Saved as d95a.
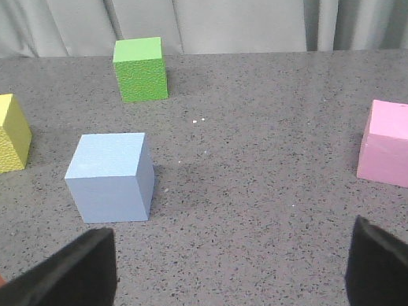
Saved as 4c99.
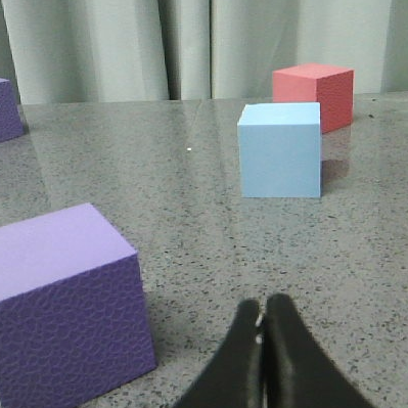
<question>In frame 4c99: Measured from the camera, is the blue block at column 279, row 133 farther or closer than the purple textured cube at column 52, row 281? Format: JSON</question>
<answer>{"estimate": "farther"}</answer>
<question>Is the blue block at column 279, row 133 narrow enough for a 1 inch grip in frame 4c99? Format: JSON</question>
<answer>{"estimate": false}</answer>
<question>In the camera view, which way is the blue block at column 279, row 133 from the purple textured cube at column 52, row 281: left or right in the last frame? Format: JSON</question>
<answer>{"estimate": "right"}</answer>
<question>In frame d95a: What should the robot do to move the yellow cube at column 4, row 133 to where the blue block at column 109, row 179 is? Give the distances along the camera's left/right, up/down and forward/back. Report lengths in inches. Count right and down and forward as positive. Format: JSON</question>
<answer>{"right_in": 5.0, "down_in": 1.7, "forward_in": -2.6}</answer>
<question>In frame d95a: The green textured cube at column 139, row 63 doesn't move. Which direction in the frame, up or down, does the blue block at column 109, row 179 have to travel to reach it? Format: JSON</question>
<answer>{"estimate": "up"}</answer>
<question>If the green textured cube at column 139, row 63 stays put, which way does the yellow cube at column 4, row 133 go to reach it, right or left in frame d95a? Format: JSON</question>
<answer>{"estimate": "right"}</answer>
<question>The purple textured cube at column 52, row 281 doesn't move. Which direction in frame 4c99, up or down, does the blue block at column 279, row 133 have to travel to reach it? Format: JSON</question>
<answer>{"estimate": "down"}</answer>
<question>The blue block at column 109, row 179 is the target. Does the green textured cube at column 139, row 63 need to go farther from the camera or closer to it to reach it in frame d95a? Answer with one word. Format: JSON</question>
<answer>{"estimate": "closer"}</answer>
